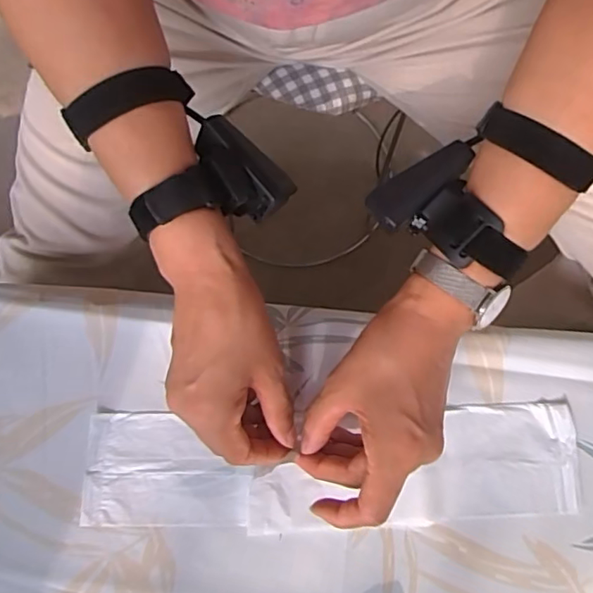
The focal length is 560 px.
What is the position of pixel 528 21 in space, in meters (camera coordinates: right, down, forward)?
(0.175, -0.208, 0.421)

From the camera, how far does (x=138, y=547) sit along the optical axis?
39.2 centimetres

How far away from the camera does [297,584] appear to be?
1.274ft

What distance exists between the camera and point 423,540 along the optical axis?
397mm

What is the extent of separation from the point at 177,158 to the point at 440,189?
0.160 metres

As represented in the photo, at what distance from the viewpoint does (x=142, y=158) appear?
315 mm

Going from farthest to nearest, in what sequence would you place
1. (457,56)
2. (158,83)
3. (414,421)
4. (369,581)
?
(457,56) > (369,581) > (158,83) > (414,421)

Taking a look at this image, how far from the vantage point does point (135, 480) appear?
0.404 meters

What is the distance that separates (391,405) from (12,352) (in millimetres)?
292

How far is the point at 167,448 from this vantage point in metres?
0.410

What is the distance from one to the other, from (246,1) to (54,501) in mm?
371

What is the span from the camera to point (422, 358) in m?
0.322

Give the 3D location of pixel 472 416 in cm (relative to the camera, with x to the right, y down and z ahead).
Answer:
(13.3, 9.0, 41.8)

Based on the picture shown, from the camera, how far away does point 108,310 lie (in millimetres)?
431

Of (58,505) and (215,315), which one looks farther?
(58,505)

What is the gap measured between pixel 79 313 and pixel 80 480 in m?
0.124

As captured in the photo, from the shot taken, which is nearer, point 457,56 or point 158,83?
point 158,83

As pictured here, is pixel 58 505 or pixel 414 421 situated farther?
pixel 58 505

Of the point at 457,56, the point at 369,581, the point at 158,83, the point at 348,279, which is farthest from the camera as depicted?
the point at 348,279

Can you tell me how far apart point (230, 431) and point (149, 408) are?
0.111 metres

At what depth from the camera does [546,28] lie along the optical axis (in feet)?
1.020

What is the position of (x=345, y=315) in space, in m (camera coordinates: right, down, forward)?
(0.039, 0.015, 0.444)

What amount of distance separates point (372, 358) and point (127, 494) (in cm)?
21.0
